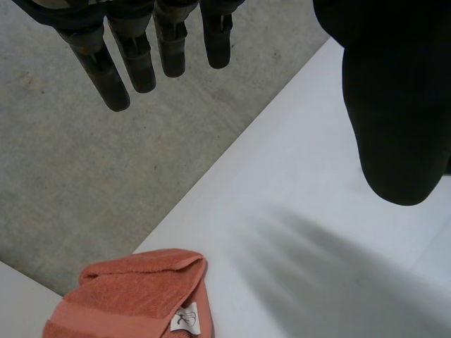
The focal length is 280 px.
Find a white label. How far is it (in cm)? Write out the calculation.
Pixel: (187, 320)
Edges: (172, 318), (198, 318)
Apparent size = 198 - 172 = 26 px
Physical size ~ 2.8 cm
Distance from the camera = focal length * physical size / apparent size = 280 * 2.8 / 26 = 30.2 cm
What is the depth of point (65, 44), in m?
0.564
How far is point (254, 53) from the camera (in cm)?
69.5
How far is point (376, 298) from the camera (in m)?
0.191
